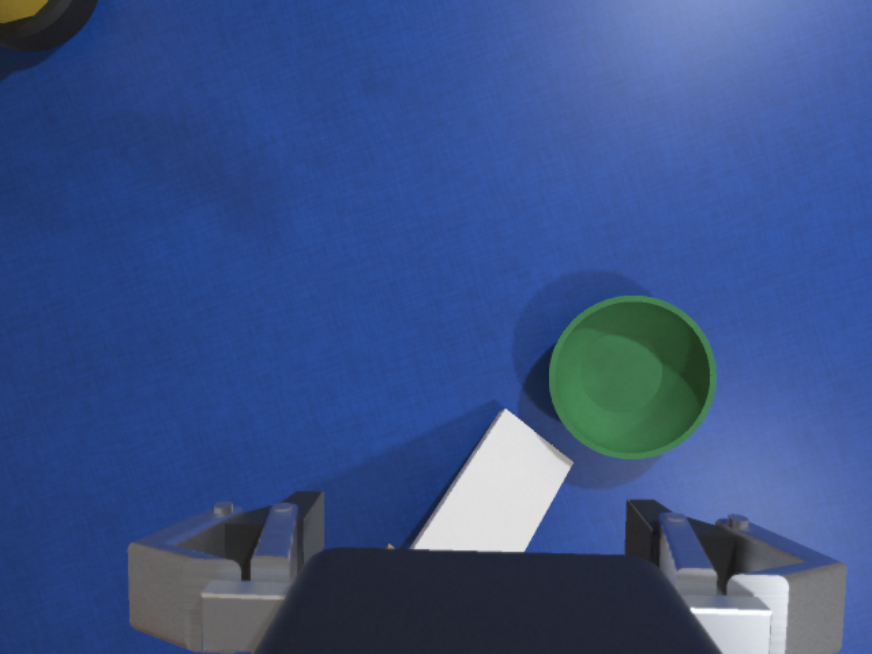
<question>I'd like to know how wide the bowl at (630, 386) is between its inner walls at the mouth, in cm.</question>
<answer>~8.3 cm</answer>
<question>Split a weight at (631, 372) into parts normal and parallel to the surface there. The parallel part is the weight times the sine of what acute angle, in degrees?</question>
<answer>~0 degrees</answer>
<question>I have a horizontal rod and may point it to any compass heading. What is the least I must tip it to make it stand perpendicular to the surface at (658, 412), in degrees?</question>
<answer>~55 degrees</answer>
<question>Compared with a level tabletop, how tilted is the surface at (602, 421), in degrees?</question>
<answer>~35 degrees</answer>
